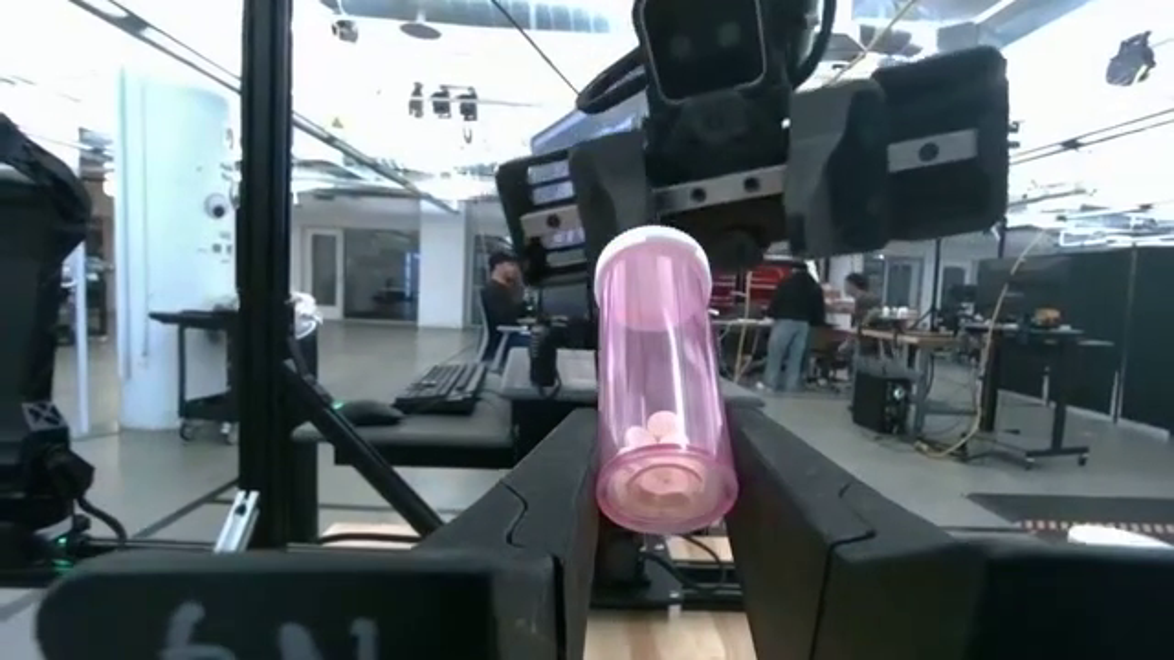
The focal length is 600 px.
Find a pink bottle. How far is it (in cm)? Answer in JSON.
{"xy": [663, 384], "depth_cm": 10.0}
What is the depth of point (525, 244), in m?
0.25
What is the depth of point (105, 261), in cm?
425.9
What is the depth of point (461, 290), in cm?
500.4
